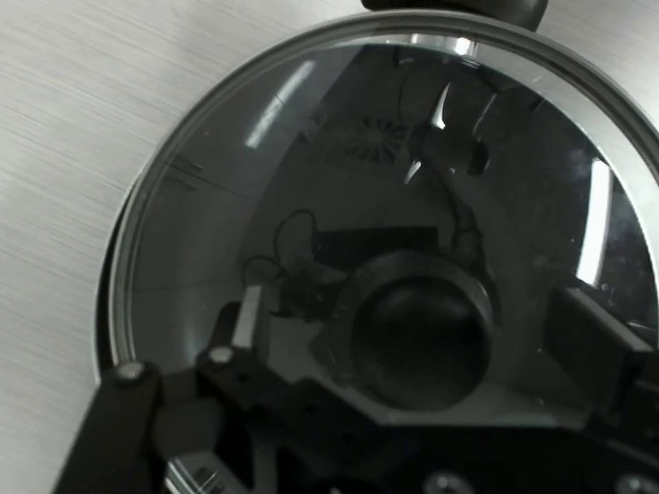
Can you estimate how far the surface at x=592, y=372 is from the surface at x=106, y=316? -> 176 mm.
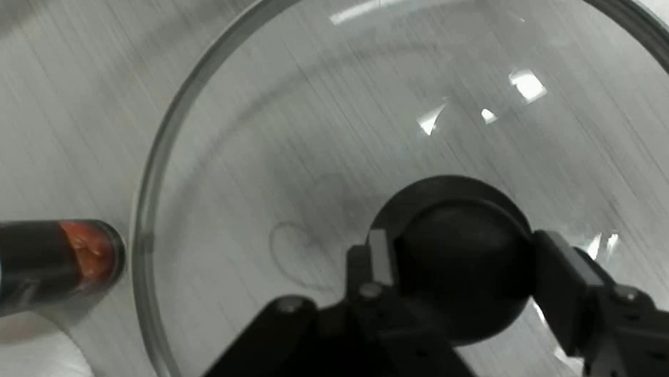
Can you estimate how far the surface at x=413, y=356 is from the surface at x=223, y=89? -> 222 mm.
